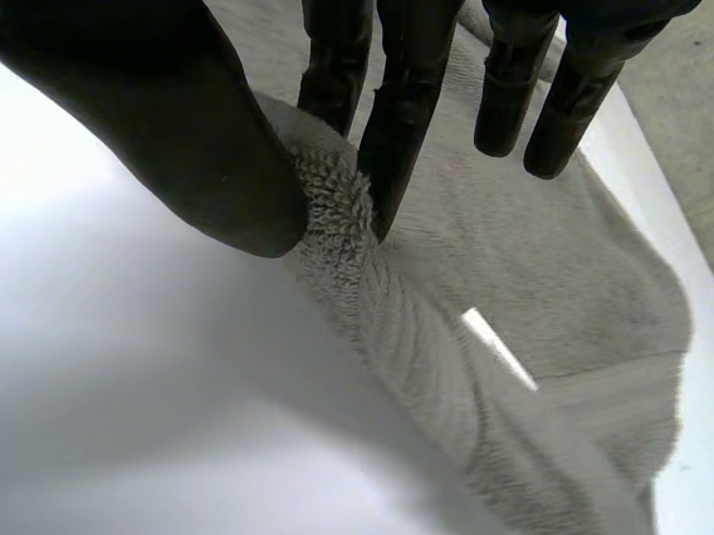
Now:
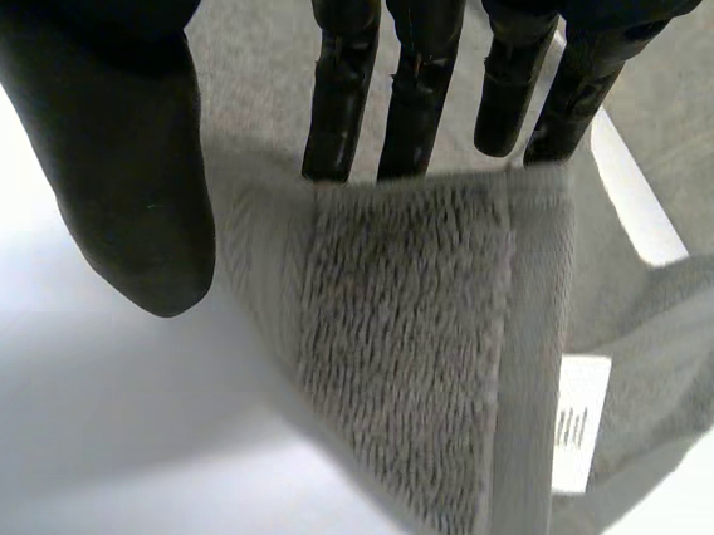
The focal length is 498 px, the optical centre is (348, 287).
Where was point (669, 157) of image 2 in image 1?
[713, 206]
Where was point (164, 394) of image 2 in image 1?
[244, 409]
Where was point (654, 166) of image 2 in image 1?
[697, 213]
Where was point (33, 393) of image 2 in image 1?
[149, 400]
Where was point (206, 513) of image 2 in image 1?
[272, 508]
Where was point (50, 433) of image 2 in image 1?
[160, 433]
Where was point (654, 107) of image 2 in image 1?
[702, 155]
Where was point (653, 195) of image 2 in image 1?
[693, 242]
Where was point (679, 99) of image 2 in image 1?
out of view
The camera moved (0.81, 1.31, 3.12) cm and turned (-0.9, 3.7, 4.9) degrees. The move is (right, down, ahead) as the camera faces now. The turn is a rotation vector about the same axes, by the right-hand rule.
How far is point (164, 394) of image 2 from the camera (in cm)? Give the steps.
In image 1: (244, 409)
Lens distortion: small
Without the rotation = (244, 409) rotated by (0.9, -3.7, -4.9) degrees = (221, 412)
Disparity in x = 221 - 164 = 57 px
Pixels from centre = 221 - 348 = -127 px
Depth = (focal length * move right - pixels from centre * move ahead) / disparity = (498 * 0.81 - (-127) * 3.12) / 57 = (403.38 - (-396.24)) / 57 = 799.62 / 57 = 14.0 cm
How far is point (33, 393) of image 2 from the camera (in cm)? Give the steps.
In image 1: (149, 400)
Lens distortion: small
Without the rotation = (149, 400) rotated by (0.9, -3.7, -4.9) degrees = (122, 413)
Disparity in x = 122 - 33 = 89 px
Pixels from centre = 122 - 348 = -226 px
Depth = (focal length * move right - pixels from centre * move ahead) / disparity = (498 * 0.81 - (-226) * 3.12) / 89 = (403.38 - (-705.12)) / 89 = 1108.5 / 89 = 12.5 cm
